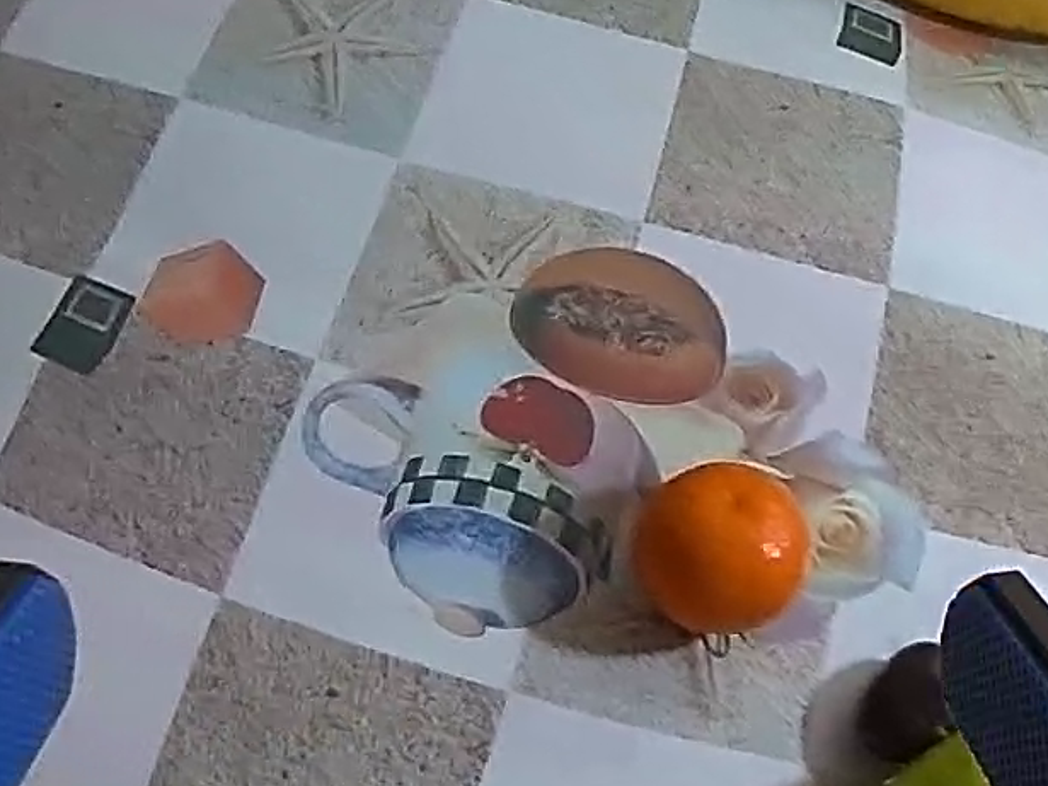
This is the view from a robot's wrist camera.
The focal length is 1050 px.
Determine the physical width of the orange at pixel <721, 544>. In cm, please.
3.6
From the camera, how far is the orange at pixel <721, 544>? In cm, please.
19.9
